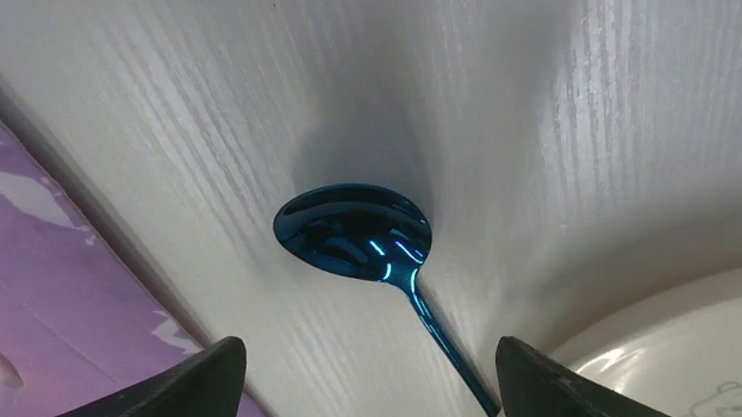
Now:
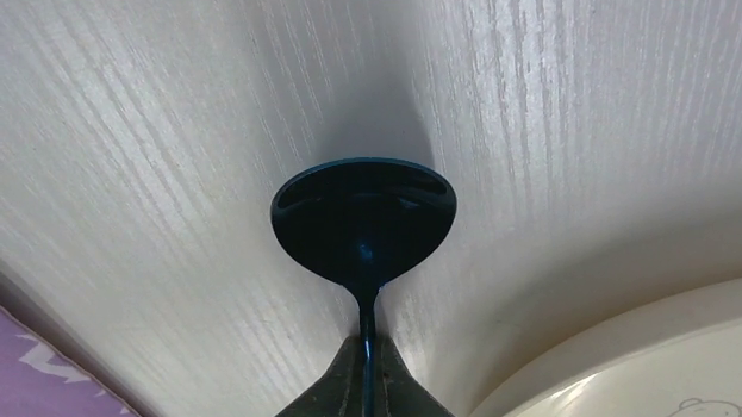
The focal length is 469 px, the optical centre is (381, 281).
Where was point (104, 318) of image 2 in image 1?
[219, 296]
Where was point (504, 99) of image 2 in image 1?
[557, 118]
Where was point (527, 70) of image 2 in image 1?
[576, 95]
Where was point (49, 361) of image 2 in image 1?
[173, 331]
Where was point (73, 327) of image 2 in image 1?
[194, 303]
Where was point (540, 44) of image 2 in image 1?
[588, 75]
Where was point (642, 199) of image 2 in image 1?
[677, 199]
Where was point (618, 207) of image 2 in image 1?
[656, 206]
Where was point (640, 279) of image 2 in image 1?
[677, 270]
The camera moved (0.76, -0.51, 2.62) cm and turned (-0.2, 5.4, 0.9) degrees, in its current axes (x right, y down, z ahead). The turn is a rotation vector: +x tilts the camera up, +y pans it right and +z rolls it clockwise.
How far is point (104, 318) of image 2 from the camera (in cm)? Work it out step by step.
Same point in image 1: (219, 296)
Lens distortion: small
Without the rotation = (219, 296) rotated by (0.2, -5.4, -0.9) degrees = (168, 298)
Parallax in x = 168 − 104 = 64 px
Pixels from centre = 168 − 381 = -213 px
Depth = (focal length × move right − pixels from centre × move ahead) ÷ parallax = (469 × 0.76 − (-213) × 2.62) ÷ 64 = (356.44 − (-558.06)) ÷ 64 = 914.5 ÷ 64 = 14.3 cm
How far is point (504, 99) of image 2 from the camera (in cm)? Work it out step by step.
Same point in image 1: (557, 118)
Lens distortion: small
Without the rotation = (557, 118) rotated by (0.2, -5.4, -0.9) degrees = (506, 119)
Parallax in y = 119 − 99 = 20 px
Pixels from centre = 119 − 281 = -162 px
Depth = (focal length × move down − pixels from centre × move ahead) ÷ parallax = (469 × (-0.51) − (-162) × 2.62) ÷ 20 = (-239.19 − (-424.44)) ÷ 20 = 185.25 ÷ 20 = 9.3 cm
